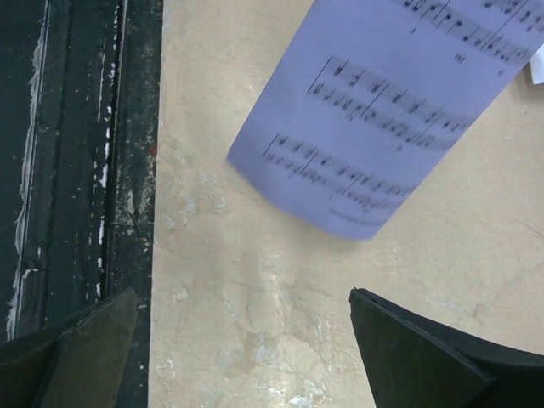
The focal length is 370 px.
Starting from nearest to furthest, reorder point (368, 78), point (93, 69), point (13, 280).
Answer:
point (368, 78) < point (13, 280) < point (93, 69)

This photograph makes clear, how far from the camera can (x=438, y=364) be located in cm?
8.2

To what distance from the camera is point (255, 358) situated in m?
0.279

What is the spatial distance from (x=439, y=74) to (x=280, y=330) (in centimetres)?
20.4

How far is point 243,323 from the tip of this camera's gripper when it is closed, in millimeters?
148

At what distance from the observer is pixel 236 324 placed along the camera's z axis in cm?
28.2

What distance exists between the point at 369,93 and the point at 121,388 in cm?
26.6

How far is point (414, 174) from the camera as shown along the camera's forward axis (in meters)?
0.225

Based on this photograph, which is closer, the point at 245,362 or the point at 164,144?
the point at 245,362

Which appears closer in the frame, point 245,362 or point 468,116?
point 468,116

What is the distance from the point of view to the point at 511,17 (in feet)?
0.522

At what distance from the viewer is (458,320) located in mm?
296

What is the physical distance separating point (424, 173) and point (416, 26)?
0.302 feet

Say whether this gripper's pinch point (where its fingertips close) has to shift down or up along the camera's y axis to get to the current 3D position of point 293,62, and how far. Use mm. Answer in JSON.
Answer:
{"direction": "up", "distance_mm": 106}

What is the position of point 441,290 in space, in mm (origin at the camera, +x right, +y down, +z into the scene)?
(134, 68, 299)

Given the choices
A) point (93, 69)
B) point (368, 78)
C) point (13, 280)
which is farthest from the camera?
point (93, 69)

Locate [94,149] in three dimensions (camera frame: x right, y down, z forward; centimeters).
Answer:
(-14.6, -4.5, 29.5)

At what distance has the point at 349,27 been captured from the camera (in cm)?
16.6

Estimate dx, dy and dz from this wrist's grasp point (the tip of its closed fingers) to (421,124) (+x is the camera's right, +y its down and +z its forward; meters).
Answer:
(0.089, -0.079, 0.052)

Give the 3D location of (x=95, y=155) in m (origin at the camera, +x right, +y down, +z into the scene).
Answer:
(-0.145, -0.039, 0.294)

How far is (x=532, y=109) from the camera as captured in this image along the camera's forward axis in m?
0.332

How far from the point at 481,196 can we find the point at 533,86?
4.49 inches

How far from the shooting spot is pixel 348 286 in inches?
11.57

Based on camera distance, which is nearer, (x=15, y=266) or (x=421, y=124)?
(x=421, y=124)

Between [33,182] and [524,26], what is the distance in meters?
0.326

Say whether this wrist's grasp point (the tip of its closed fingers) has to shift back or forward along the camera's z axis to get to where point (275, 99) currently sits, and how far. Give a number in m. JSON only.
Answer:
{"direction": "forward", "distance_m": 0.050}

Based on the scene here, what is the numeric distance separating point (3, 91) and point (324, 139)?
27.2 cm
